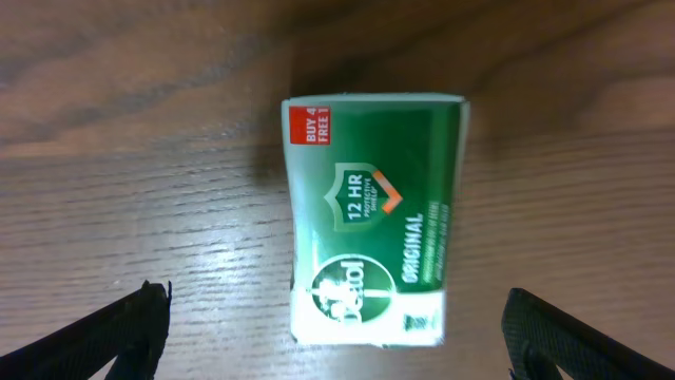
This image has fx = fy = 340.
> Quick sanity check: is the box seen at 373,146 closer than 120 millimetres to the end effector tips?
Yes
